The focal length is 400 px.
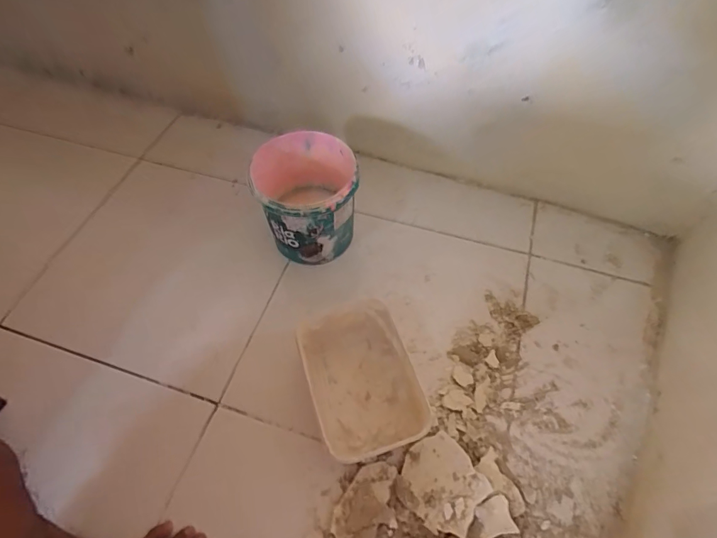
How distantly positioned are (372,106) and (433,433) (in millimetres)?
573

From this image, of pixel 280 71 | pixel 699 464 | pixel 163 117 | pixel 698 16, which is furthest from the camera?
pixel 163 117

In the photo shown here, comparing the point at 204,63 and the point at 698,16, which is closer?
the point at 698,16

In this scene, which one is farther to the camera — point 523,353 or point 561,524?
point 523,353

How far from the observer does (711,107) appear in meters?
0.540

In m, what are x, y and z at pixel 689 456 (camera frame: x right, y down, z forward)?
(0.370, 0.210, 0.451)

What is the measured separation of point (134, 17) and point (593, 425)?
1165mm

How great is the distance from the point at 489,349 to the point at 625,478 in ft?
0.757

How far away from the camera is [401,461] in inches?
21.12

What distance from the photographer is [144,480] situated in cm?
54.6

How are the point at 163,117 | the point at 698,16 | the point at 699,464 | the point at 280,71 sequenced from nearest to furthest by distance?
1. the point at 699,464
2. the point at 698,16
3. the point at 280,71
4. the point at 163,117

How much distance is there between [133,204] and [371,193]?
52.3cm

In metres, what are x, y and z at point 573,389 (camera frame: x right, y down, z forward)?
(0.316, 0.177, 0.590)

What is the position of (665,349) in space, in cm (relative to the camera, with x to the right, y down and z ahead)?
(46.6, 12.2, 61.0)

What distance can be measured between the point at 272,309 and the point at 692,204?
2.322ft

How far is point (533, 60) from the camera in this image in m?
0.570

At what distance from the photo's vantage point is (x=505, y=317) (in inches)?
25.50

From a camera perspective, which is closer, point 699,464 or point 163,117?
point 699,464

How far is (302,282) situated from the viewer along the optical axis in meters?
0.697

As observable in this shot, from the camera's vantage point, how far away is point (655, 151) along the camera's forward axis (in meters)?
0.616

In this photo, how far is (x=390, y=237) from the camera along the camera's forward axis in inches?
29.20

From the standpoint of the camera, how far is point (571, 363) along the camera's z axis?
61.1 centimetres

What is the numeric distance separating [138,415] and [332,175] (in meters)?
0.482
